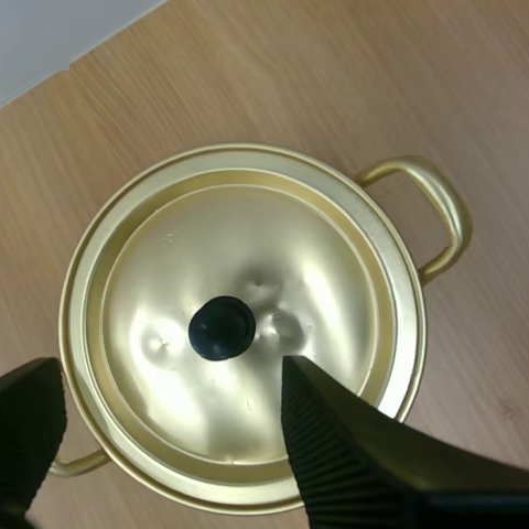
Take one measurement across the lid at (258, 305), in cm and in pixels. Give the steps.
Physical span ≈ 17.1 cm
Opposite edges: (100, 440), (377, 206)
Span in pixels = √((377 − 100)² + (440 − 206)²) = 363 px
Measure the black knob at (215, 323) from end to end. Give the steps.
Physical span ≈ 2.5 cm
Opposite edges: (200, 308), (243, 351)
Span in pixels = √((243 − 200)² + (351 − 308)²) = 61 px
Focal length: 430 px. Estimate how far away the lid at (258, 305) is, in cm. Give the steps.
Distance from the camera = focal length × physical span ÷ span in pixels = 430 × 17.1 ÷ 363 = 20.3 cm
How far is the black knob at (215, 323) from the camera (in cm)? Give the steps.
Distance from the camera = focal length × physical span ÷ span in pixels = 430 × 2.5 ÷ 61 = 17.6 cm
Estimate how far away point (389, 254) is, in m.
0.190
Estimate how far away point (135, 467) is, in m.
0.203
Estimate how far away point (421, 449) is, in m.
0.067
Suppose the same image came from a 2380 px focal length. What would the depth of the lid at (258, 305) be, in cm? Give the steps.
Distance from the camera = focal length × physical span ÷ span in pixels = 2380 × 17.1 ÷ 363 = 112.1 cm
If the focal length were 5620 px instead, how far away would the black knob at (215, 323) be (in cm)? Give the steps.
Distance from the camera = focal length × physical span ÷ span in pixels = 5620 × 2.5 ÷ 61 = 230.3 cm
